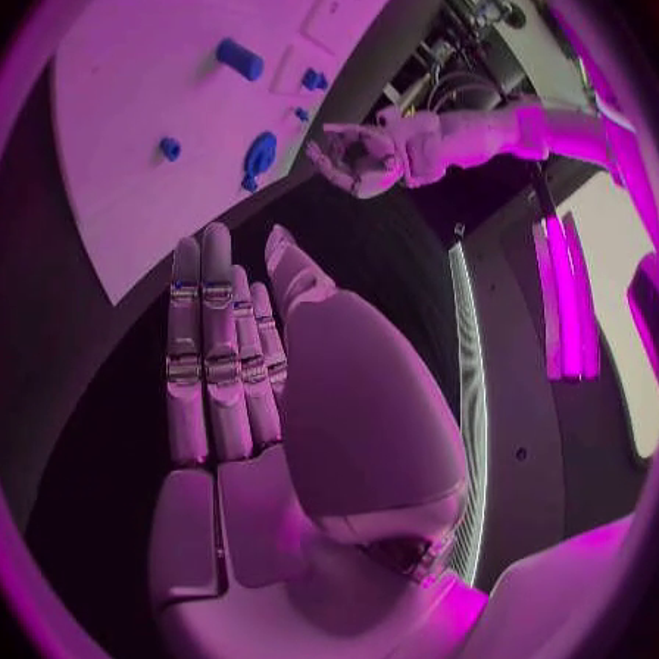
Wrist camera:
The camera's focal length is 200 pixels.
> distance camera the surface at 218,172
(a) 12.7 cm
(b) 18.9 cm
(b) 18.9 cm
> The surface at 243,177: more than 20 cm from the lens or not?
(a) No
(b) Yes
(b) Yes
> In the actual world, the surface at 218,172 is how far from the surface at 202,224?
(a) 6.9 cm
(b) 4.7 cm
(c) 15.3 cm
(d) 10.3 cm
(a) 6.9 cm
> How much distance separates the camera from the surface at 265,128?
(a) 13.1 cm
(b) 20.5 cm
(c) 32.0 cm
(b) 20.5 cm
